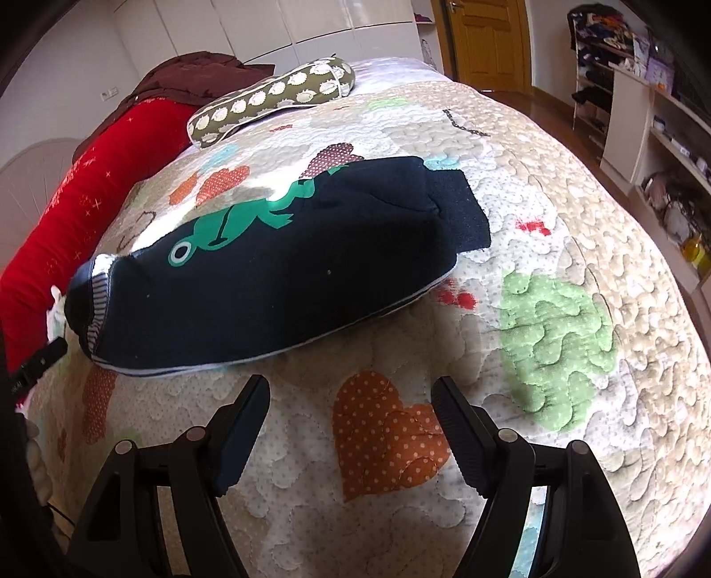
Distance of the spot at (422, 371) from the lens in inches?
About 4.8 in.

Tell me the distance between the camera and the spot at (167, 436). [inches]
Depth: 5.3 in.

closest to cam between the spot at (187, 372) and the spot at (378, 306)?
That's the spot at (378, 306).

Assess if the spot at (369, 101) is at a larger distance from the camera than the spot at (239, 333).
yes

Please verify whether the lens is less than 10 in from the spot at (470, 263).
yes

